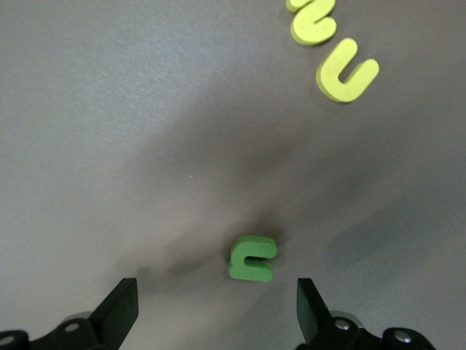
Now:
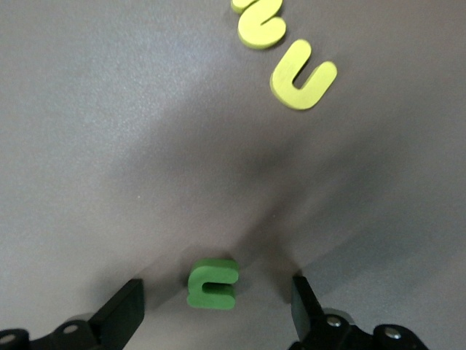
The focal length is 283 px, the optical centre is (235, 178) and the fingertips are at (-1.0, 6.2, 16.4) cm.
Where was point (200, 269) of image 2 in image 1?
[243, 244]
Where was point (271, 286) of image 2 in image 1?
[304, 261]
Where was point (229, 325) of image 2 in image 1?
[266, 296]
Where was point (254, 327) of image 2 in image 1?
[287, 298]
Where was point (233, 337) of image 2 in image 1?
[267, 307]
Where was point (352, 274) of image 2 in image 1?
[376, 255]
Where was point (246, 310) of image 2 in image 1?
[282, 283]
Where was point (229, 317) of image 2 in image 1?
[266, 289]
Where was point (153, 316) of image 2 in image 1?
[194, 287]
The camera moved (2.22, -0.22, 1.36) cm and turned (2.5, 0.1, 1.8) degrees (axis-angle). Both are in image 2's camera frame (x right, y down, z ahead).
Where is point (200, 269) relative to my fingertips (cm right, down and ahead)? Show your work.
Same point in image 1: (243, 244)
Lens distortion: small
With the camera's turn undone = (243, 244) rotated by (-2.5, -0.1, -1.8) degrees = (245, 257)
Shift in x = 245 - 200 = 45 px
Pixels from centre = 245 - 235 = 10 px
Depth = (focal length * move right - pixels from centre * move ahead) / shift = (283 * 2.22 - 10 * 1.36) / 45 = (628.26 - 13.6) / 45 = 614.66 / 45 = 13.7 cm
Right of the camera = (x - centre x) * depth / focal length = (200 - 235) * 13.7 / 283 = -1.7 cm
Down from the camera = (y - centre y) * depth / focal length = (269 - 178) * 13.7 / 283 = 4.4 cm
From the fingertips = (right, down, depth) - fingertips = (-1.7, 4.4, 13.7) - (-1.0, 6.2, 16.4) = (-0.7, -1.8, -2.7) cm
Between the fingers? no
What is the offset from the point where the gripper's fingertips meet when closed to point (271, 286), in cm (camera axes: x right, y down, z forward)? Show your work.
Same point in image 1: (304, 261)
Lens distortion: small
With the camera's turn undone = (304, 261) rotated by (-2.5, -0.1, -1.8) degrees = (307, 272)
Shift in x = 307 - 271 = 36 px
Pixels from centre = 307 - 235 = 72 px
Depth = (focal length * move right - pixels from centre * move ahead) / shift = (283 * 2.22 - 72 * 1.36) / 36 = (628.26 - 97.92) / 36 = 530.34 / 36 = 14.7 cm
Right of the camera = (x - centre x) * depth / focal length = (271 - 235) * 14.7 / 283 = 1.9 cm
Down from the camera = (y - centre y) * depth / focal length = (286 - 178) * 14.7 / 283 = 5.6 cm
From the fingertips = (right, down, depth) - fingertips = (1.9, 5.6, 14.7) - (-1.0, 6.2, 16.4) = (2.9, -0.6, -1.7) cm
Between the fingers? maybe
